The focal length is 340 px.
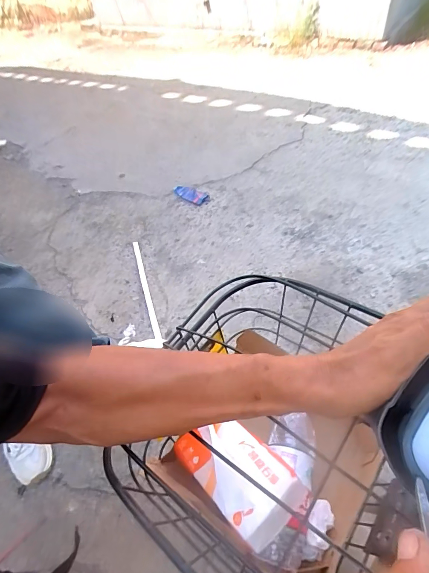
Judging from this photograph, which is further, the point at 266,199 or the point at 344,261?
the point at 266,199

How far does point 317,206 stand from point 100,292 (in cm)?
114.3

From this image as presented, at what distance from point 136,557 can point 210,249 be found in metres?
1.101

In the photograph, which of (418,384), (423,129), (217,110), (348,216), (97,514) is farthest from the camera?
(217,110)

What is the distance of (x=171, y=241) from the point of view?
1.598 metres

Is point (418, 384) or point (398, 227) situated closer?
point (418, 384)

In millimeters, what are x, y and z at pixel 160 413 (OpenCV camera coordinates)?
(-46, 109, 292)

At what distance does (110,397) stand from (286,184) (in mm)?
1796

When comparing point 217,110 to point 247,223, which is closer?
point 247,223

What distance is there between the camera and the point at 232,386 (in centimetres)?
28.1

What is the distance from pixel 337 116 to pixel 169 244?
1.599m

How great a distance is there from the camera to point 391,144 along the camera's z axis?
6.718 ft

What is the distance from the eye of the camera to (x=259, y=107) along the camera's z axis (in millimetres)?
2546

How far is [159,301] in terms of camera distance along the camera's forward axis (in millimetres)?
1350

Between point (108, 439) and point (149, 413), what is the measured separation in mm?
48

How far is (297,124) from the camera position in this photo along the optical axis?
2278mm

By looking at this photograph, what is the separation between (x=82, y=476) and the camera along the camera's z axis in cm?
95.8

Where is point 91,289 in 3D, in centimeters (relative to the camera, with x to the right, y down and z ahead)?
(-52.2, 1.4, 145.2)

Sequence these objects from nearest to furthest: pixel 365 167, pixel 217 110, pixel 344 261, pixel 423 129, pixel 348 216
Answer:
1. pixel 344 261
2. pixel 348 216
3. pixel 365 167
4. pixel 423 129
5. pixel 217 110

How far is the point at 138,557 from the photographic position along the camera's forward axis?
0.827 metres

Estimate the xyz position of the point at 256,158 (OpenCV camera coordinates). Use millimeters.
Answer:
(259, -781, 2086)

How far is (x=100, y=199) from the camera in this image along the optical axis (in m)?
1.834

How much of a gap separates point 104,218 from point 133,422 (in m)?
1.600
